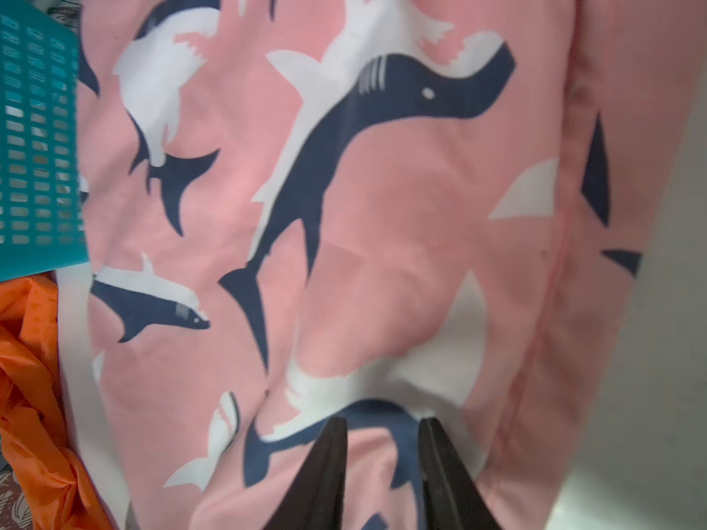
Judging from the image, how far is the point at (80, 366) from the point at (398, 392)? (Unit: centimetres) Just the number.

49

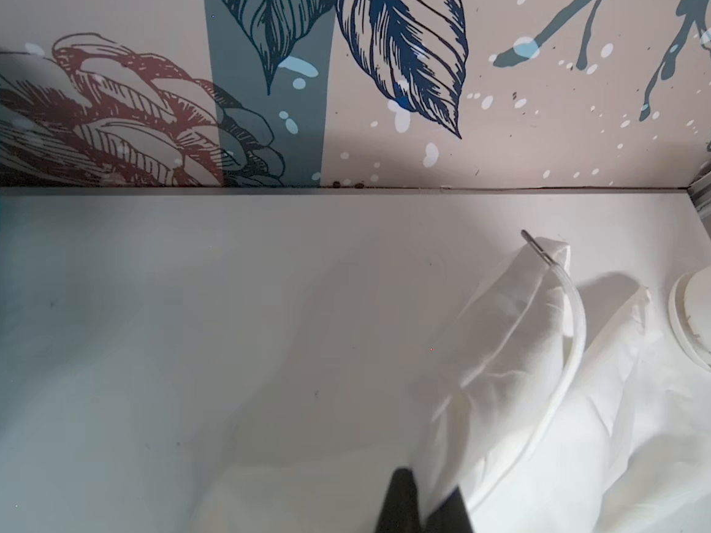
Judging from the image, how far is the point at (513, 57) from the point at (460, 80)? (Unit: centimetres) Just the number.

5

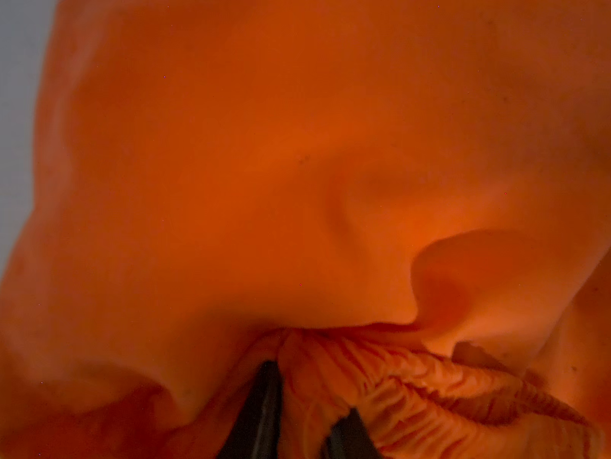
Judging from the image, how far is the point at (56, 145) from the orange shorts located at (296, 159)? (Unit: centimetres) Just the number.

7

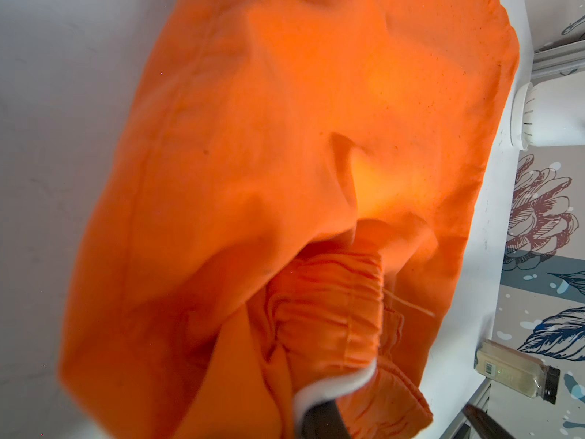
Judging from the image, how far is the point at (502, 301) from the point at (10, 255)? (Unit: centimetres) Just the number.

82

